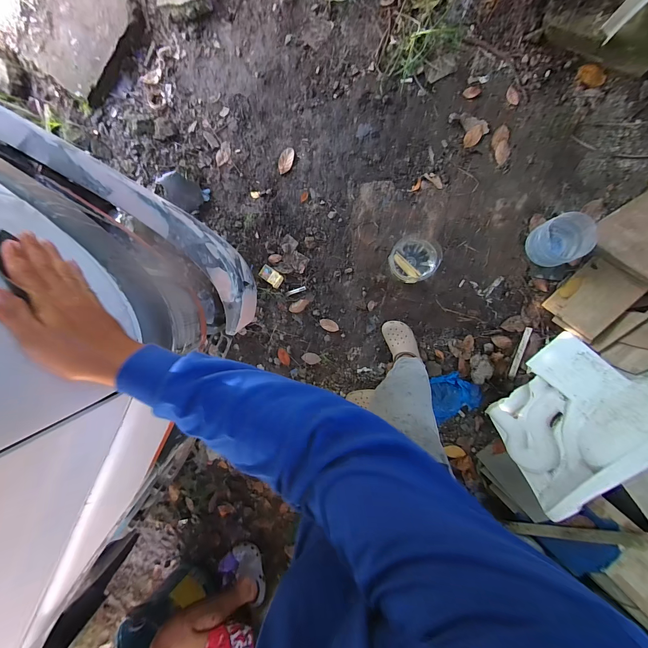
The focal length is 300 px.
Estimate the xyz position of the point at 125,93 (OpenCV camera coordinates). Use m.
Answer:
(-0.889, -1.035, 1.345)

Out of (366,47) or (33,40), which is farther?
(33,40)

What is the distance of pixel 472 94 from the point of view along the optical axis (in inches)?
46.35

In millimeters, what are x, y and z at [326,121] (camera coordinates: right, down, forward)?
(12, -839, 1240)

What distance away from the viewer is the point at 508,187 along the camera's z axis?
1175mm

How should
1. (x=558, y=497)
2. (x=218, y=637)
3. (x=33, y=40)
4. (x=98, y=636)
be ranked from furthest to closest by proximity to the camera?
(x=98, y=636), (x=33, y=40), (x=218, y=637), (x=558, y=497)

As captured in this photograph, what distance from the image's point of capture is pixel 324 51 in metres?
1.212

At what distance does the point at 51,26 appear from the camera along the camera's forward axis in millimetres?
1330

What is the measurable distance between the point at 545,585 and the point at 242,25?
181.2 centimetres

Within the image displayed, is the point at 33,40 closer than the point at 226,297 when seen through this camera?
No

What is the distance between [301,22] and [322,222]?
30.81 inches

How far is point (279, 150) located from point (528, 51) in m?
0.999

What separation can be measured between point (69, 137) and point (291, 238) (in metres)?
1.133

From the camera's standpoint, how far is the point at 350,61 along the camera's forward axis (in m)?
1.212

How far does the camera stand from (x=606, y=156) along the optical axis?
1.136m

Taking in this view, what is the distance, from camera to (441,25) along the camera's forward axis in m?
1.135

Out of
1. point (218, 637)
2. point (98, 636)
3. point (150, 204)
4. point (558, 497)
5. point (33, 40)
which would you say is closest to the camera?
point (150, 204)

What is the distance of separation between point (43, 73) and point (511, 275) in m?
2.250

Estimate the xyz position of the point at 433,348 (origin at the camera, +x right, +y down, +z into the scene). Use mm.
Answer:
(469, 106, 1283)

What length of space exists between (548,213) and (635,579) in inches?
50.75

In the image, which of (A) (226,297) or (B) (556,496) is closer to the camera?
(A) (226,297)

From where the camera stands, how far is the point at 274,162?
1.305 meters

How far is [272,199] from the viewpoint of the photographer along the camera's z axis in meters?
1.324
